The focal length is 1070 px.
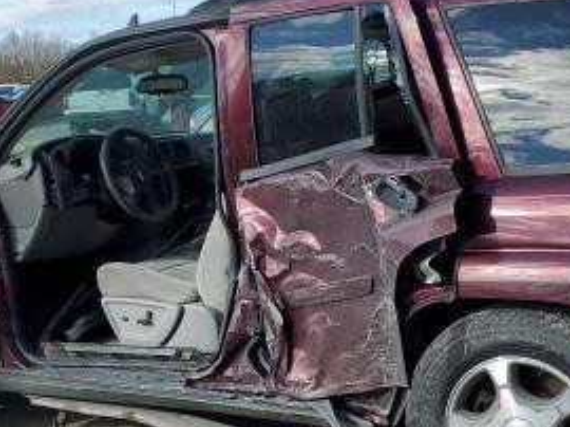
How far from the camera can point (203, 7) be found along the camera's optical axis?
4.35m

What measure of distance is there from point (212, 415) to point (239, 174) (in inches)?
47.5

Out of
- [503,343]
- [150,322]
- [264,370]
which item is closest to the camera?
[503,343]

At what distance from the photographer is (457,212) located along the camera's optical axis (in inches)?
133

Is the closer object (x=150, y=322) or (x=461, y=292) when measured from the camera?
(x=461, y=292)

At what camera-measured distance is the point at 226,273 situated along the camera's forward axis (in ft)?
13.7

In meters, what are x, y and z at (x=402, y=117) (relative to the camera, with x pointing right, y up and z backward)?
(0.40, 0.33, -3.68)

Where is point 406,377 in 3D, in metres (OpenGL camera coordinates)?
(0.40, -0.54, -3.52)

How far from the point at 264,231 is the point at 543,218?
105cm

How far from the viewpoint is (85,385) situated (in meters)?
4.47

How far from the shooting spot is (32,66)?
70887mm

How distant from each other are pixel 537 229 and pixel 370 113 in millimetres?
784

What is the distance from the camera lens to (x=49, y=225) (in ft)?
16.3

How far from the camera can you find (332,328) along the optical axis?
3682 mm

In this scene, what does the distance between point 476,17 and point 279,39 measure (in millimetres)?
749

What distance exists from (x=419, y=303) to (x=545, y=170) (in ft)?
1.93

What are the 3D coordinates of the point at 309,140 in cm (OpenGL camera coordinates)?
(9, 26, -382)

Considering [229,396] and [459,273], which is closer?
[459,273]

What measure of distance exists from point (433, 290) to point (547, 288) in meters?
0.40

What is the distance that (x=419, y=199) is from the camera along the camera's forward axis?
3390mm

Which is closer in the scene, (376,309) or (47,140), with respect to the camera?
(376,309)

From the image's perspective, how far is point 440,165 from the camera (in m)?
3.38

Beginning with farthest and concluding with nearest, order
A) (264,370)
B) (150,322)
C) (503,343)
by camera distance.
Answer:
(150,322) → (264,370) → (503,343)
